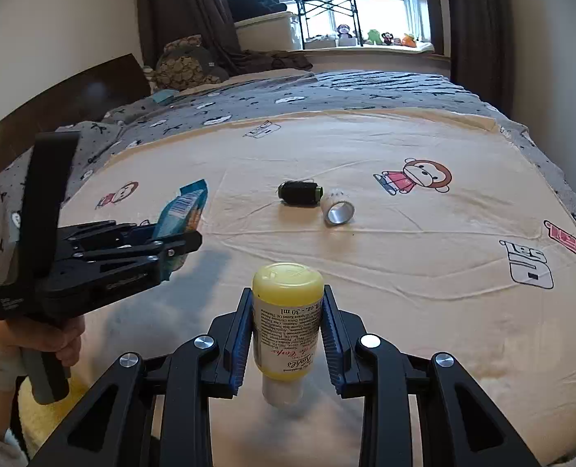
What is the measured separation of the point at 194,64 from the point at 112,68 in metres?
0.59

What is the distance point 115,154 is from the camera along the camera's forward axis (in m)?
0.74

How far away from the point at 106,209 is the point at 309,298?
20.45 inches

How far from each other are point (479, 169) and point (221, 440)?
1.541 ft

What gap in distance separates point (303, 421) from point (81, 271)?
17.1cm

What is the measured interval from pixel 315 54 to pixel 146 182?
1454 mm

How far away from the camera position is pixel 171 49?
4.296ft

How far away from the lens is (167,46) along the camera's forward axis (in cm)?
131.7

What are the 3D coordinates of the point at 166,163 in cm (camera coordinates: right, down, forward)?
(-28.3, -16.5, 52.6)

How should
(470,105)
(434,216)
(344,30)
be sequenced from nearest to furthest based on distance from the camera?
(434,216) → (470,105) → (344,30)

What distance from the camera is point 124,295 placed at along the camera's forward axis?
0.12 metres

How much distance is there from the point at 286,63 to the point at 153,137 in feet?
3.45

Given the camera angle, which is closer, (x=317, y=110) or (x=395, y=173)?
(x=395, y=173)

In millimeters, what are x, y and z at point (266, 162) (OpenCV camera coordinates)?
(-35, -120, 413)

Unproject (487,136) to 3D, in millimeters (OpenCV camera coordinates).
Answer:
(414, -200, 372)

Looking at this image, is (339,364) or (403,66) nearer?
(339,364)

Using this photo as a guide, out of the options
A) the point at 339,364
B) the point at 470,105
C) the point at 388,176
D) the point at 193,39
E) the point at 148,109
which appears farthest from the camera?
the point at 193,39

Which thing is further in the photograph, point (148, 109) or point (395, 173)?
point (148, 109)

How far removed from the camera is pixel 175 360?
0.218 feet

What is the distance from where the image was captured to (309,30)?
5.107 ft

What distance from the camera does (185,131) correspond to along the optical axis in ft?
2.19

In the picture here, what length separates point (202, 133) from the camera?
0.61 m

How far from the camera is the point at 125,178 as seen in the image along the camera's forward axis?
21.04 inches
